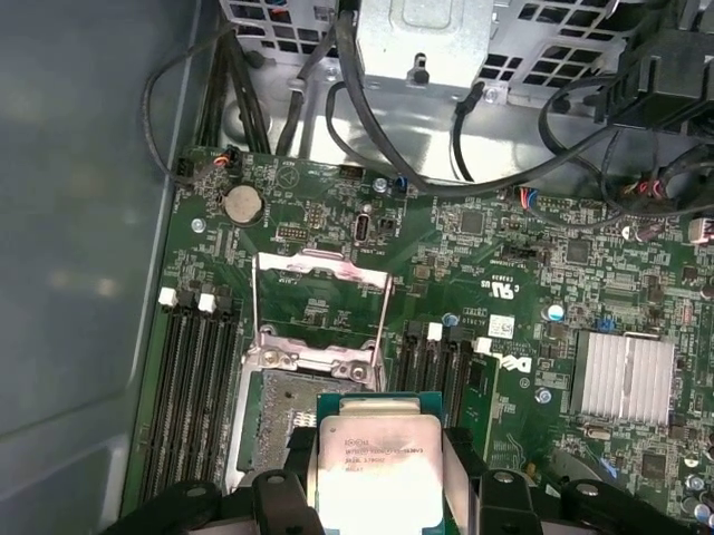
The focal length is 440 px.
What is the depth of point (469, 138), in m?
0.26
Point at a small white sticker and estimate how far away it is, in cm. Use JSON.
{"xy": [502, 326], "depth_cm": 23.4}
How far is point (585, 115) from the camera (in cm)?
25.6
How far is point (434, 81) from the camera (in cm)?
16.0
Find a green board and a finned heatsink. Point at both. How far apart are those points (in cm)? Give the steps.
Green board: at (470, 259), depth ~ 23.7 cm
Finned heatsink: at (623, 372), depth ~ 22.0 cm
Offset in the image plane ~ 9.3 cm
Depth offset = 23.7 - 22.0 = 1.7 cm
Total distance = sqrt(offset in the image plane**2 + depth offset**2) = sqrt(9.3**2 + 1.7**2) = 9.5 cm
